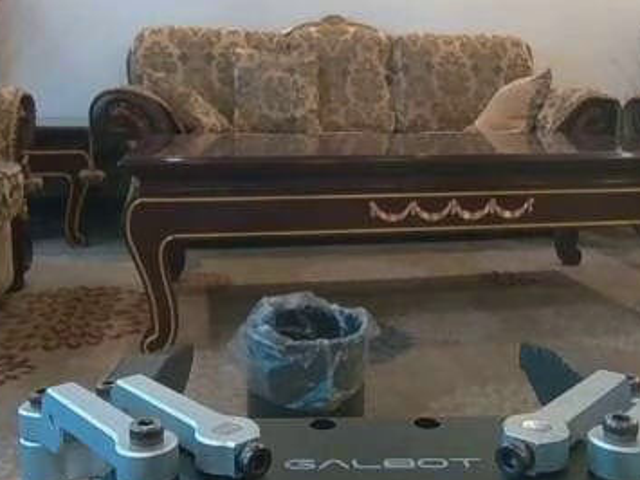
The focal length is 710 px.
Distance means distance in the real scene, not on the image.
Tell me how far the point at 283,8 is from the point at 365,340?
9.335 feet

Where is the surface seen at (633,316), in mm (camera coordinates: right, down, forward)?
(954, 232, 2171)

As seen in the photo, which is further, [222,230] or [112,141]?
[112,141]

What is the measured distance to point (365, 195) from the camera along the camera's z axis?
1845 millimetres

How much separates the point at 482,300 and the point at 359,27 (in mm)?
1877

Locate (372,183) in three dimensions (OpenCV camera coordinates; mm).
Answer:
(135, -148, 1838)

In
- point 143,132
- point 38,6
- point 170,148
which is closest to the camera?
point 170,148

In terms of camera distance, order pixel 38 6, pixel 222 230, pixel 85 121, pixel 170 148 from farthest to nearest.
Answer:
pixel 38 6 → pixel 85 121 → pixel 170 148 → pixel 222 230

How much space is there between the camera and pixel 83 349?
6.228 ft

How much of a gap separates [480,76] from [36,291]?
7.872 feet

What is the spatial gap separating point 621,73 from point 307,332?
3.46 meters

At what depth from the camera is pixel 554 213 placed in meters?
1.95

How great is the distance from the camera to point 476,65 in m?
3.64

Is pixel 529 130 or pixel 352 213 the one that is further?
pixel 529 130

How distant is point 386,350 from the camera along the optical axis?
1895 millimetres

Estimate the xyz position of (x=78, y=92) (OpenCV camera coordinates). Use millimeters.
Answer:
(-1249, -762, 3633)

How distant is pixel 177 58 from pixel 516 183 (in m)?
2.06

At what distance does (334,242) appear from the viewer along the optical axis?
289.7 cm

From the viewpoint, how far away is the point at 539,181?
6.299 ft

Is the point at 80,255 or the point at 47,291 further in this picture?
the point at 80,255

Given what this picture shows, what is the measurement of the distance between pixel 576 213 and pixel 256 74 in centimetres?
184.4

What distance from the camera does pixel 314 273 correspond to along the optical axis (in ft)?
8.69

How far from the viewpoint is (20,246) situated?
2.33 metres
